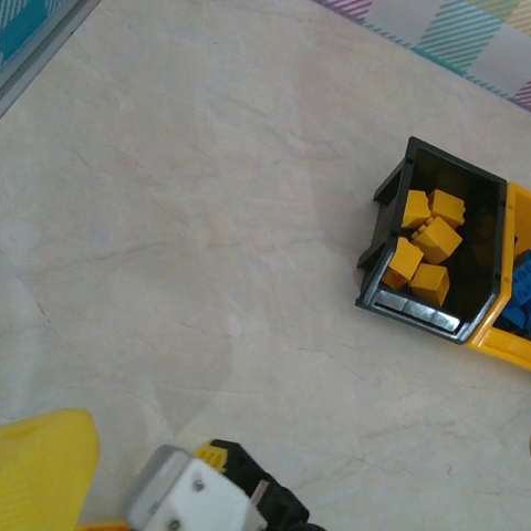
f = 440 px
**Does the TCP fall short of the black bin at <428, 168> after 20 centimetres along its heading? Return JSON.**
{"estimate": true}

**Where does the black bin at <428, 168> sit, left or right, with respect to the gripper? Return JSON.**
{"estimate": "right"}

